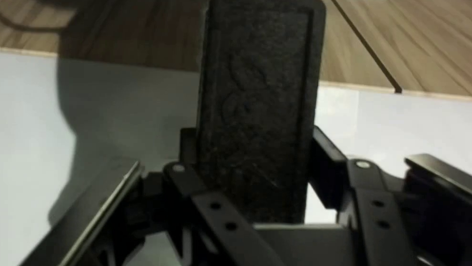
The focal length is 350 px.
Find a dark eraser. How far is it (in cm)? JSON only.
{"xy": [262, 94], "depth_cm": 14.8}
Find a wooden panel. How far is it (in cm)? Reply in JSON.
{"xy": [434, 36], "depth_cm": 58.8}
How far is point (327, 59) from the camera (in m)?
0.50
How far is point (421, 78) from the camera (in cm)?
47.9
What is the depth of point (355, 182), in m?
0.11
